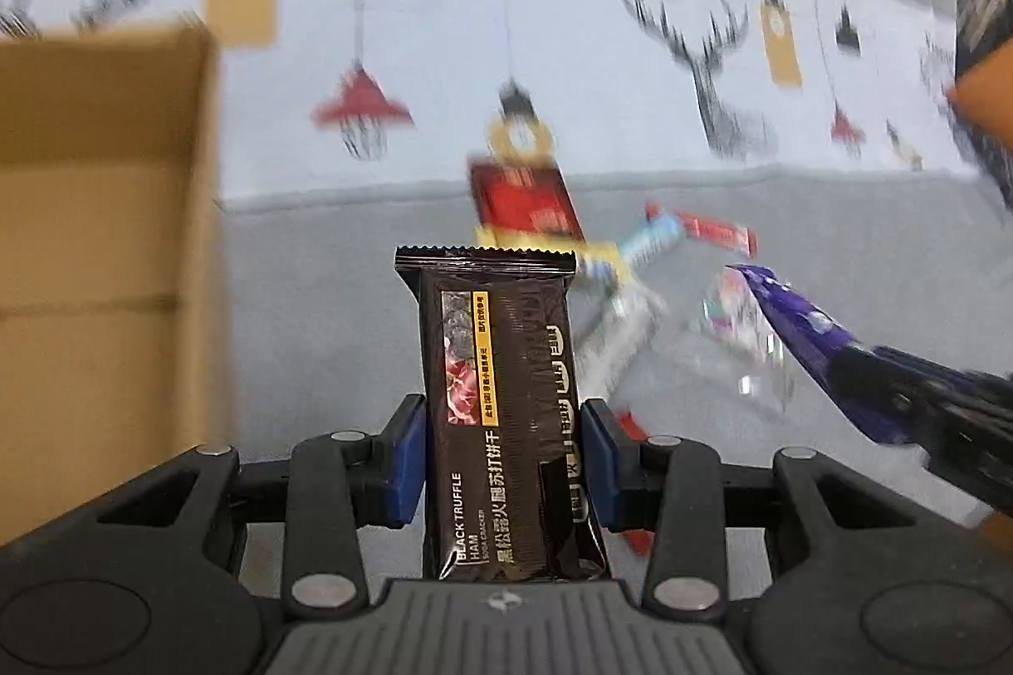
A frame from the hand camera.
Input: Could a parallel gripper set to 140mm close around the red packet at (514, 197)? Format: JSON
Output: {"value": true}
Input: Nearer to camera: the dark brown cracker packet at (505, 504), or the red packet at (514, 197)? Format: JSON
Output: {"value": "dark brown cracker packet"}
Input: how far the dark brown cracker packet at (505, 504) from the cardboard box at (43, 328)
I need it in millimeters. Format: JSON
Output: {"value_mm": 297}
